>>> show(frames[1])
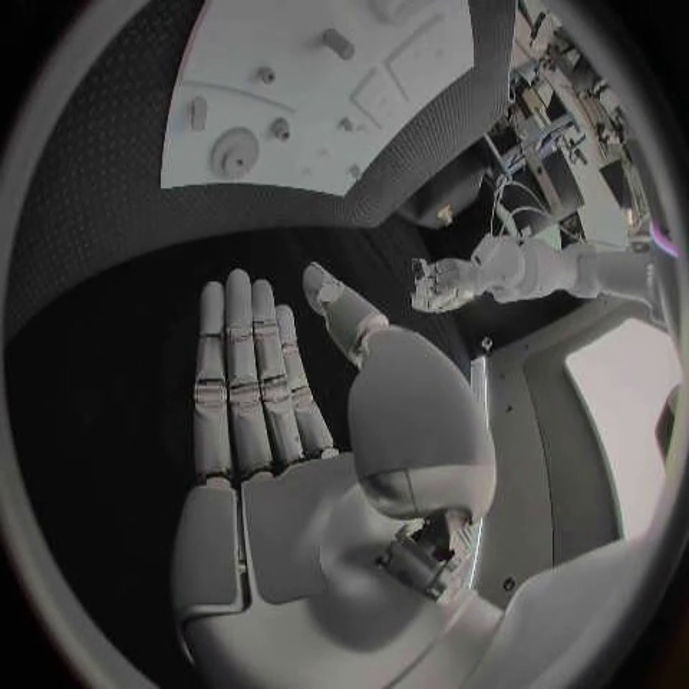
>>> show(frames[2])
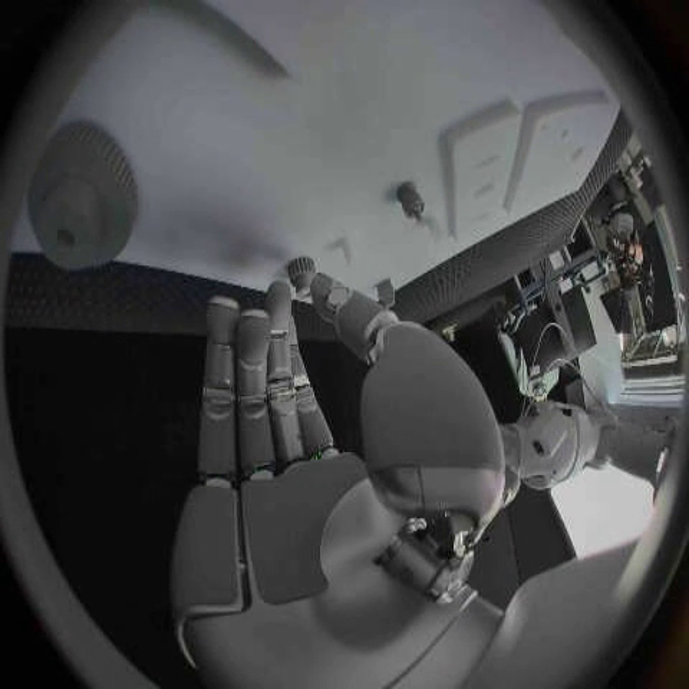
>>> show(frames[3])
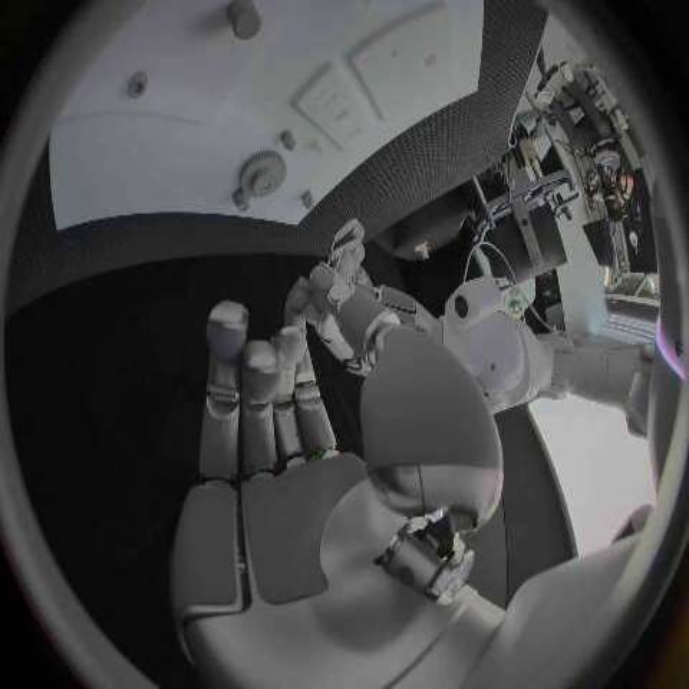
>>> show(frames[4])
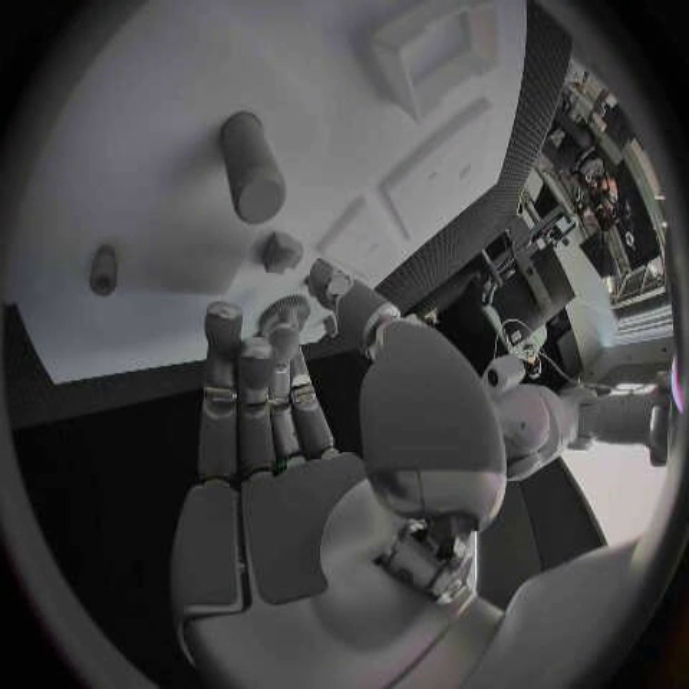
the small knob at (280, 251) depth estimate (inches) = 5
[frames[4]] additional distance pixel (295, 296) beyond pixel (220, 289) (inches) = 3
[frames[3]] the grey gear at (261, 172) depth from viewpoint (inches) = 7
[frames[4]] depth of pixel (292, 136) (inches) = 3
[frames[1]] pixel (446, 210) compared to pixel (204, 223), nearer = pixel (204, 223)
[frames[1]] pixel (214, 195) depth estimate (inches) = 8
